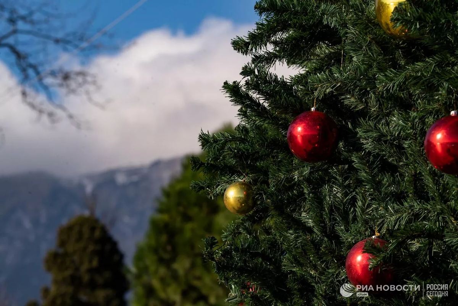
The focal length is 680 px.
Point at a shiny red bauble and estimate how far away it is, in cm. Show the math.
Location: (312, 136)
Edges: (310, 161), (314, 109)
Size in pixels = √((314 - 310)² + (161 - 109)²) = 52 px
True size ≈ 16.2 cm
Distance = focal length · true size / size in pixels = 680 · 16.2 / 52 = 211.8 cm
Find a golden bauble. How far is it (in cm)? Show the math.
Location: (239, 198)
Edges: (236, 182), (242, 214)
Size in pixels = √((242 - 236)² + (214 - 182)²) = 33 px
True size ≈ 11.3 cm
Distance = focal length · true size / size in pixels = 680 · 11.3 / 33 = 232.8 cm
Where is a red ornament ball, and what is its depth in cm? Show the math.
Location: (362, 266)
Edges: (353, 246), (378, 284)
Size in pixels = √((378 - 353)² + (284 - 246)²) = 45 px
True size ≈ 13.0 cm
Distance = focal length · true size / size in pixels = 680 · 13.0 / 45 = 196.4 cm
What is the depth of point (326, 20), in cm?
228.4
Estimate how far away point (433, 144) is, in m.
1.793
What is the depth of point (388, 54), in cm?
214.5
